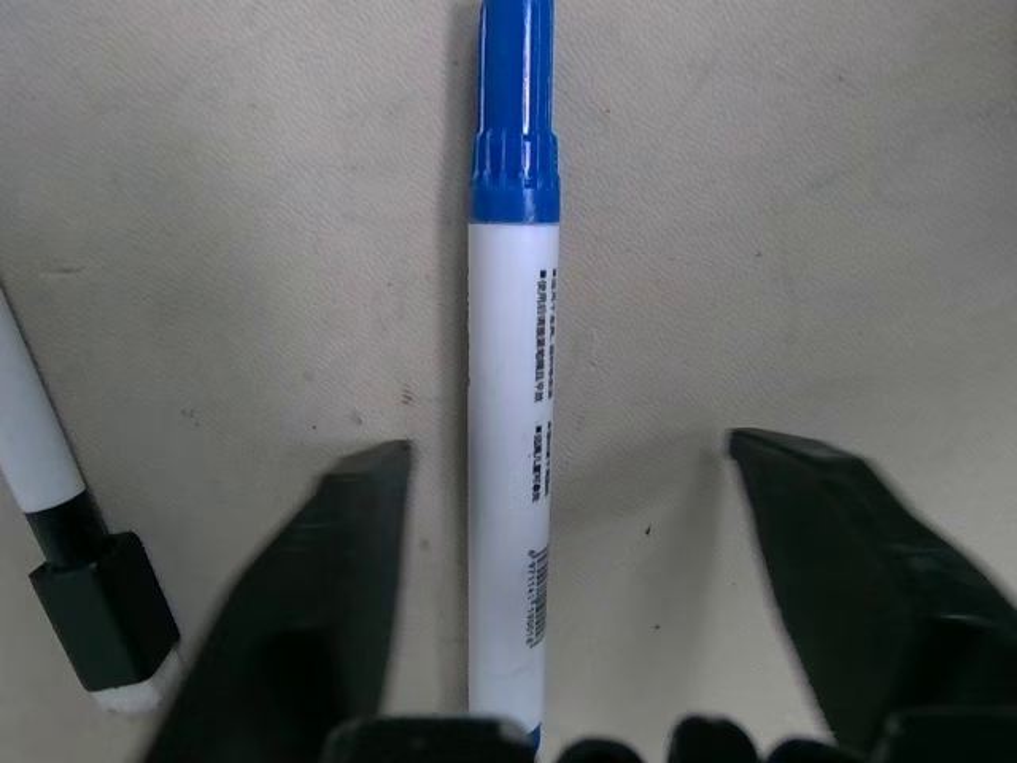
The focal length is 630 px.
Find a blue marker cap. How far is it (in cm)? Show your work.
Location: (514, 189)
Edge pixels: (479, 112), (552, 112)
Apparent size = 552 - 479 = 73 px
Actual size: about 1.0 cm
Distance = focal length * actual size / apparent size = 630 * 1.0 / 73 = 8.6 cm
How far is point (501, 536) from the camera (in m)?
0.103
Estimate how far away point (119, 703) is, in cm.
11.2
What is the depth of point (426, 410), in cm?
10.5
